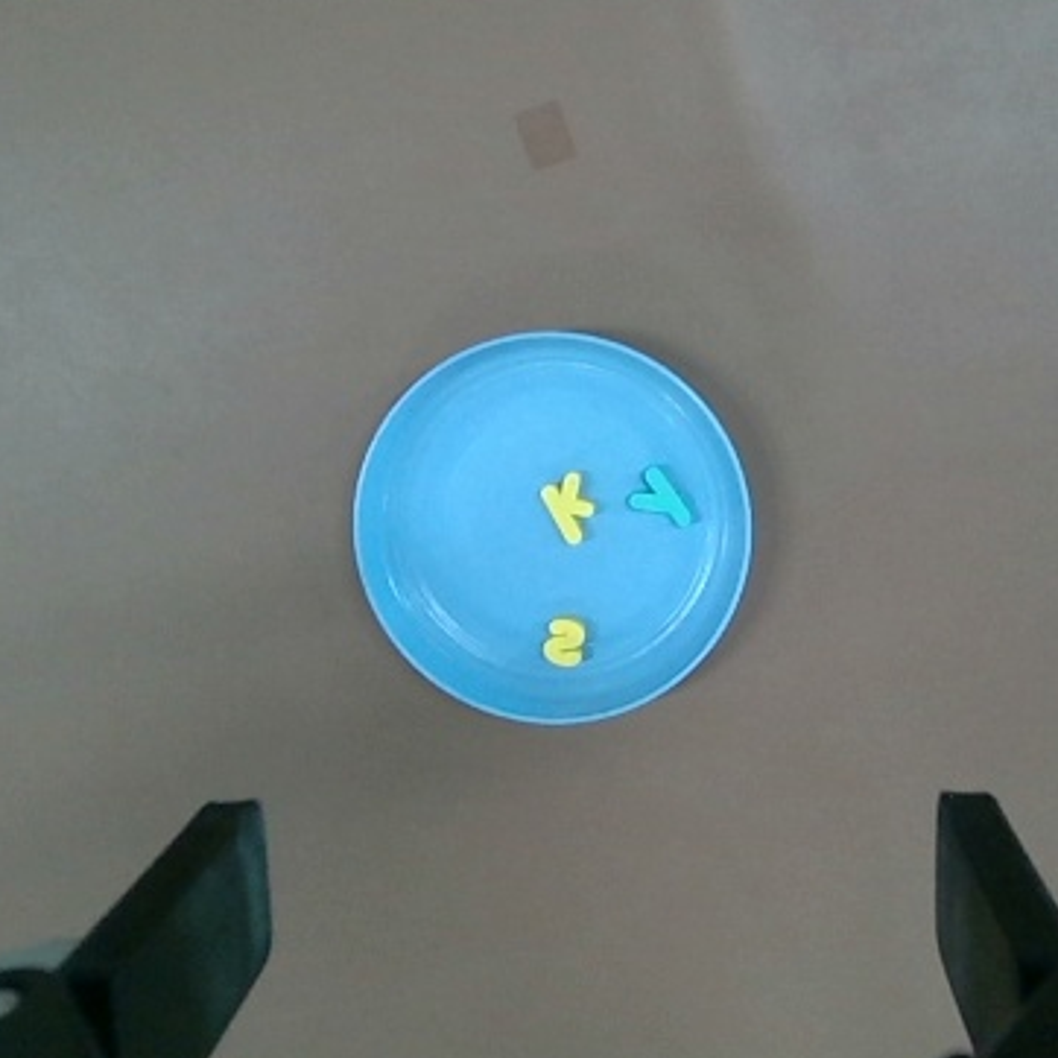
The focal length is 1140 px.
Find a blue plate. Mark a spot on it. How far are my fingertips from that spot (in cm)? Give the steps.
Where the fingertips would meet: at (607, 817), depth: about 16.4 cm
Blue plate: at (542, 609), depth: about 58.5 cm
Forward = object depth - fingertip depth = 58.5 - 16.4 = 42.1 cm
Right of the fingertips: about -6.0 cm
Down from the fingertips: about 5.1 cm
Distance = sqrt(forward^2 + right^2 + down^2) = sqrt(42.1^2 + (-6.0)^2 + 5.1^2) = 42.8 cm
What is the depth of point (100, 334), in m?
0.582
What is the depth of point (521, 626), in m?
0.585
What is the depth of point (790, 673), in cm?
59.0
